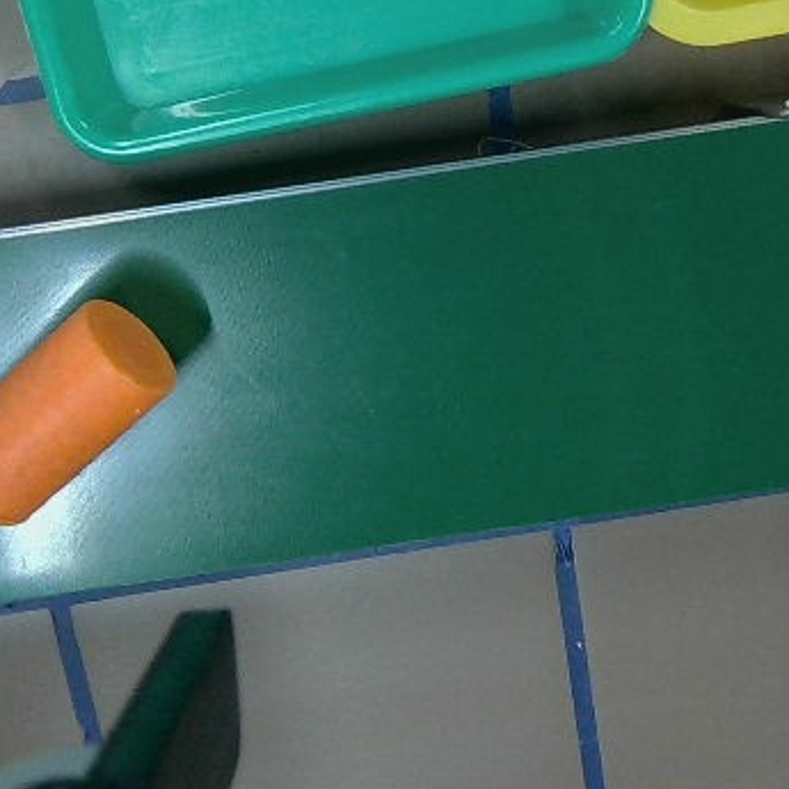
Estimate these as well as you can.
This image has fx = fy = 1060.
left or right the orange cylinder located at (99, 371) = left
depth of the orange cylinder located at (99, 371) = 0.383 m
